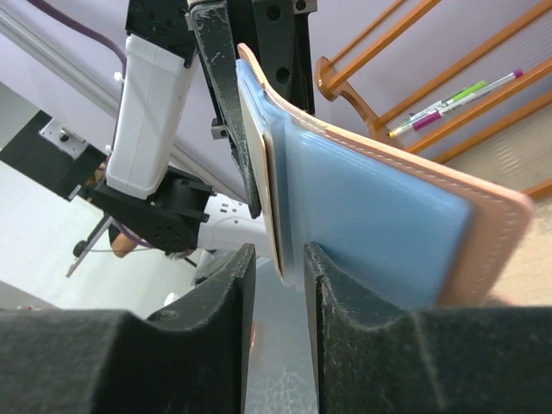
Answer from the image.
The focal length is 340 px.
As seen in the photo, which lies farther from the camera: pixel (175, 33) or pixel (525, 49)? Reply in plain English. Pixel (525, 49) is farther.
I'd like the distance from the camera to pixel (448, 257). Reply in plain English. I'd say 9.6 centimeters.
Tell me how far into the scene pixel (377, 306) sits, measured from the camera. Reply in plain English. The camera is 7.8 centimeters from pixel (377, 306).
From this vantage point, how far off is pixel (159, 101)? Reply in plain English. About 31.5 centimeters from the camera.
Who is nearer to the camera, pixel (417, 140) or pixel (153, 170)? Reply in plain English. Looks like pixel (153, 170).
